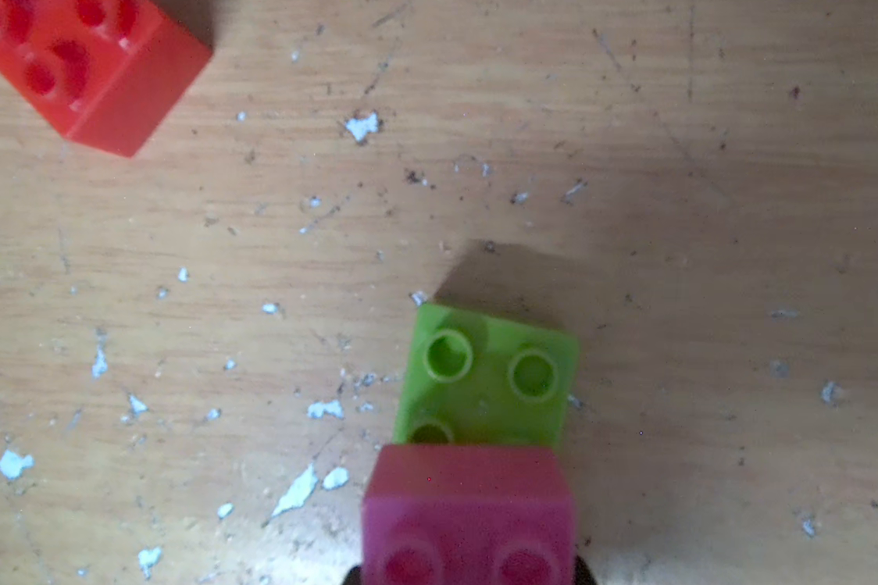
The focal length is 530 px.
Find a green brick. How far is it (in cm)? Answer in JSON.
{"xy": [488, 382], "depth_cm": 10.1}
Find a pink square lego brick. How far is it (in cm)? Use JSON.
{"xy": [467, 512], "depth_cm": 7.7}
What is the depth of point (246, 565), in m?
0.127
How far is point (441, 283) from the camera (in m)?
0.121
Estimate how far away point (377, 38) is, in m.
0.120
